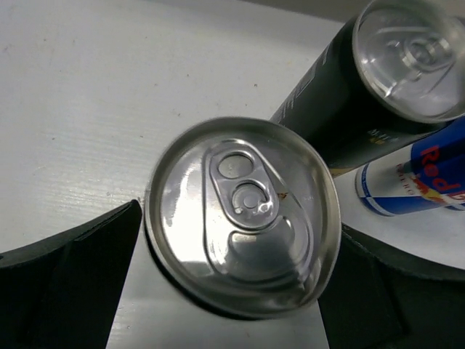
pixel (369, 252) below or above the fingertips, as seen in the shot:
Below
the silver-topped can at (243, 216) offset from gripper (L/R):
1.0 centimetres to the right
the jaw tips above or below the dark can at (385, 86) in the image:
Below
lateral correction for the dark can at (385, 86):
Right
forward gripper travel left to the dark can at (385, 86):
0.6 centimetres
